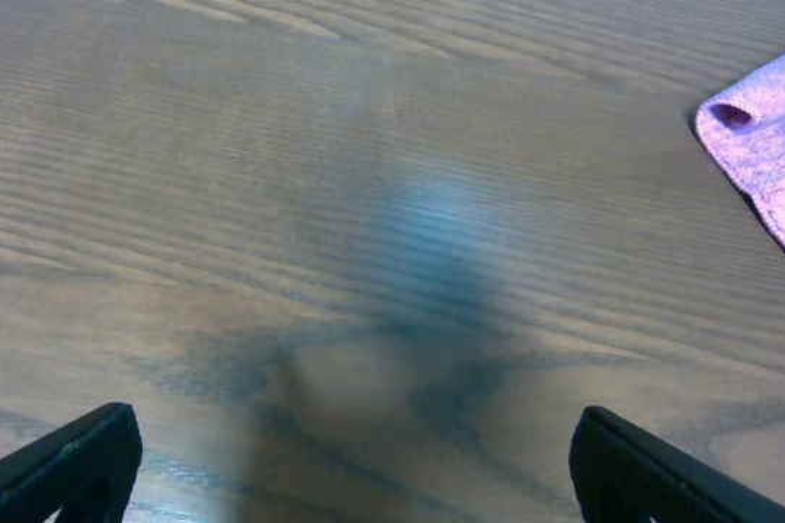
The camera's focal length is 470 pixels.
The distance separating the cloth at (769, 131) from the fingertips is 0.339 m.
